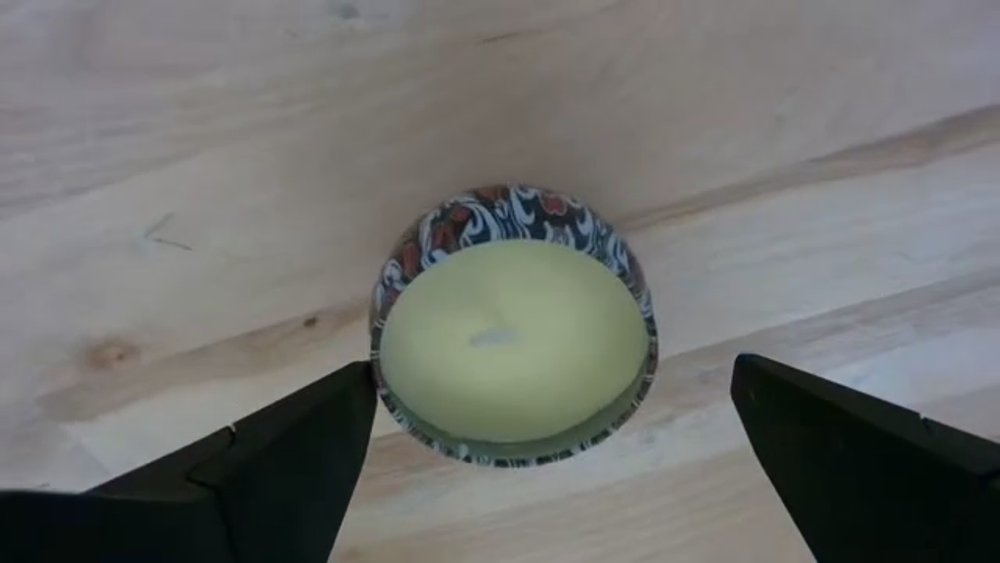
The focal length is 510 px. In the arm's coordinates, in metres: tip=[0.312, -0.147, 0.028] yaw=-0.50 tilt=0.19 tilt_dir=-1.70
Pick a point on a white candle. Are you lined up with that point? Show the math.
White candle: at (516, 338)
Where the gripper would land: (549, 370)
Gap right in the picture ≈ -0.007 m
Gap up in the picture ≈ 0.007 m
Picture right, in the arm's axes = (cos(yaw), sin(yaw)) = (cos(-0.50), sin(-0.50)) = (0.878, -0.479)
Picture up, in the arm's axes = (-sin(yaw), cos(yaw)) = (0.479, 0.878)
Move = gap right * picture right + gap up * picture up = -0.007 * (0.878, -0.479) + 0.007 * (0.479, 0.878) = (-0.003, 0.009) m
New position = tip + move = (0.312, -0.147) + (-0.003, 0.009) = (0.309, -0.138) m
Distance to move = sqrt((-0.003)^2 + 0.009^2) = 0.009 m
Lined up (within 0.02 m)? 0.009 < 0.02, so yes
